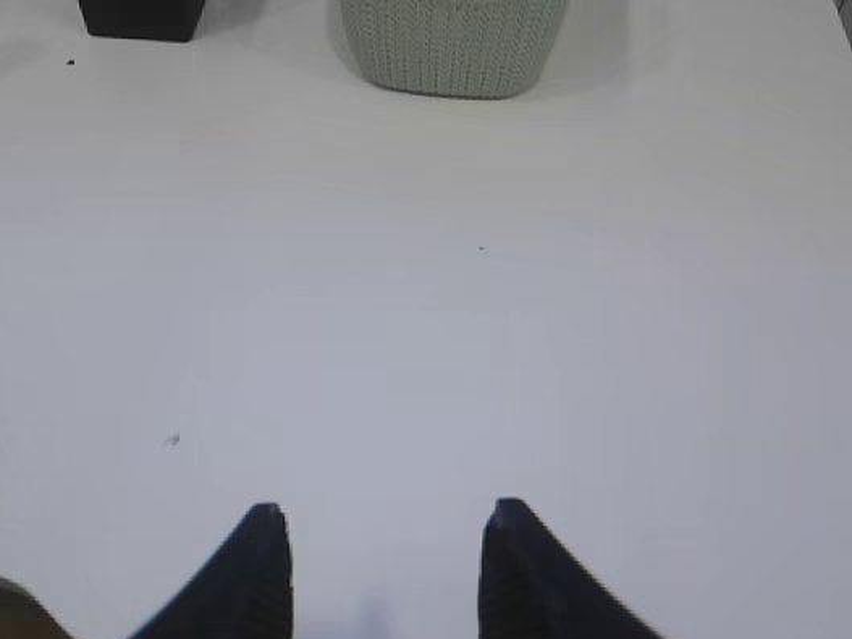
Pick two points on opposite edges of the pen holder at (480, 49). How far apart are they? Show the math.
True size ~ 12.5 cm
Opposite edges: (353, 49), (550, 49)
Size in pixels = 550 - 353 = 197 px
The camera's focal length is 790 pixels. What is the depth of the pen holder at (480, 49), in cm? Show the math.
Distance from the camera = focal length * true size / size in pixels = 790 * 12.5 / 197 = 50.1 cm
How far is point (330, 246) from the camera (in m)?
0.448
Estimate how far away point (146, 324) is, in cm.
41.4
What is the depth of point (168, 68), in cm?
54.0
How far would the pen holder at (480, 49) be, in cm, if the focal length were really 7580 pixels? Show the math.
Distance from the camera = focal length * true size / size in pixels = 7580 * 12.5 / 197 = 481.0 cm
